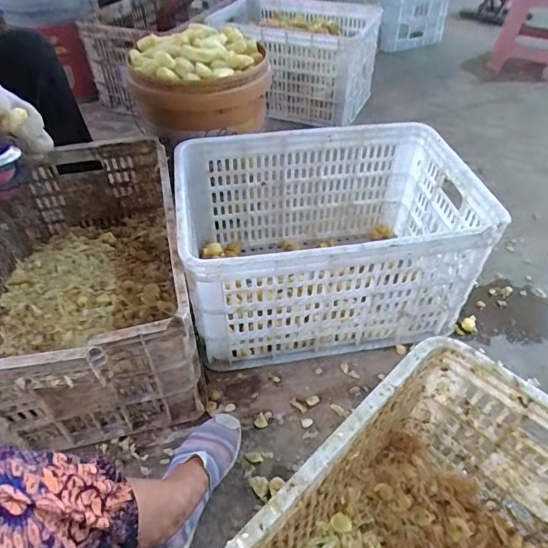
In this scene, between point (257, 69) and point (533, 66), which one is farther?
point (533, 66)

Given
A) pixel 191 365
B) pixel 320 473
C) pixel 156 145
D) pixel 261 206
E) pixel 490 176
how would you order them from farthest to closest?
1. pixel 490 176
2. pixel 261 206
3. pixel 156 145
4. pixel 191 365
5. pixel 320 473

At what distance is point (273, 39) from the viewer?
143.5cm

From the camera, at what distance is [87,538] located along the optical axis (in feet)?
1.309

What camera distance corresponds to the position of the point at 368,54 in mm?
1497

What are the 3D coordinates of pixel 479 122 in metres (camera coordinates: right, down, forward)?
(0.728, -0.538, 1.558)

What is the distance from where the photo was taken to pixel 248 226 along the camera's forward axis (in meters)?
1.022

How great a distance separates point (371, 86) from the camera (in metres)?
1.651

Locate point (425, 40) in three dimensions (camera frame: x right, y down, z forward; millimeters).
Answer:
(727, -1116, 2104)

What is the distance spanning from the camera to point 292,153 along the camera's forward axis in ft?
2.994

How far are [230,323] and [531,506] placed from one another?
48.3 cm

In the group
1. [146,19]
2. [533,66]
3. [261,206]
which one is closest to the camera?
[261,206]

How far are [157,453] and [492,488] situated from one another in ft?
1.634

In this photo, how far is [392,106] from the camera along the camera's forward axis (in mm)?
1639

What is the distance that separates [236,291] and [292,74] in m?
1.037

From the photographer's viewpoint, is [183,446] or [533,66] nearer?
[183,446]

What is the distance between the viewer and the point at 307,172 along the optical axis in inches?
37.33

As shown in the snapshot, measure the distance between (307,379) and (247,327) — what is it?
0.160 meters

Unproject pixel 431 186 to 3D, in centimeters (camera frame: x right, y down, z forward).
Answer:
(32.3, -18.0, 90.1)

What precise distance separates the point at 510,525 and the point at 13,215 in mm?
1036

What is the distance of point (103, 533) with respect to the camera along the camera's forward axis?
0.422 meters

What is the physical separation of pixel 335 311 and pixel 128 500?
43.4 cm

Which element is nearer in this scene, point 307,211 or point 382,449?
point 382,449
